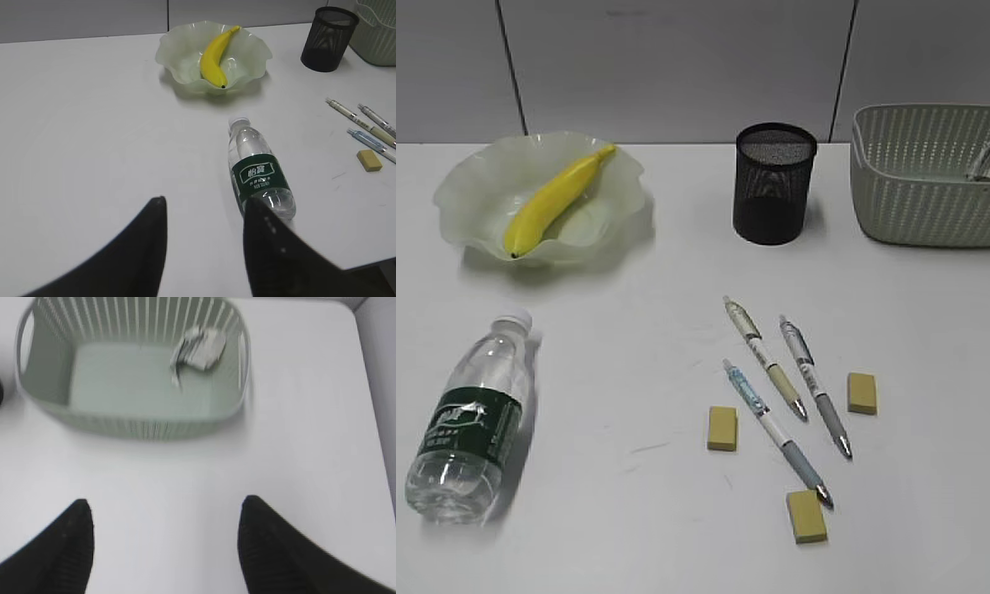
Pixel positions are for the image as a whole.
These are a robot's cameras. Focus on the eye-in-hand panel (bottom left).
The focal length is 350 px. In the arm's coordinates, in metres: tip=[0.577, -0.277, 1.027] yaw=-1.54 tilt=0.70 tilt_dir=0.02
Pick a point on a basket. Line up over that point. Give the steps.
Basket: pixel (131, 424)
Spot straight below the gripper: (162, 542)
Gap right in the image ~ -0.028 m
Gap up in the image ~ 0.101 m
Image right, in the arm's axes = (cos(yaw), sin(yaw)) = (cos(-1.54), sin(-1.54)) = (0.031, -1.000)
Image up, in the arm's axes = (-sin(yaw), cos(yaw)) = (1.000, 0.031)
Move = gap right * image right + gap up * image up = -0.028 * (0.031, -1.000) + 0.101 * (1.000, 0.031) = (0.100, 0.031) m
Target = tip + move = (0.577, -0.277) + (0.100, 0.031) = (0.677, -0.246) m
Distance to move = sqrt(0.100**2 + 0.031**2) = 0.105 m
Lined up before moving (within 0.02 m)? 0.105 >= 0.02, so no
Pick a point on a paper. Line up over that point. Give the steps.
Paper: pixel (199, 347)
Spot straight below the gripper: (162, 542)
Gap right in the image ~ 0.039 m
Gap up in the image ~ 0.198 m
Image right, in the arm's axes = (cos(yaw), sin(yaw)) = (cos(-1.54), sin(-1.54)) = (0.031, -1.000)
Image up, in the arm's axes = (-sin(yaw), cos(yaw)) = (1.000, 0.031)
Move = gap right * image right + gap up * image up = 0.039 * (0.031, -1.000) + 0.198 * (1.000, 0.031) = (0.199, -0.033) m
Target = tip + move = (0.577, -0.277) + (0.199, -0.033) = (0.776, -0.310) m
Distance to move = sqrt(0.199**2 + (-0.033)**2) = 0.202 m
Lined up before moving (within 0.02 m)? 0.202 >= 0.02, so no
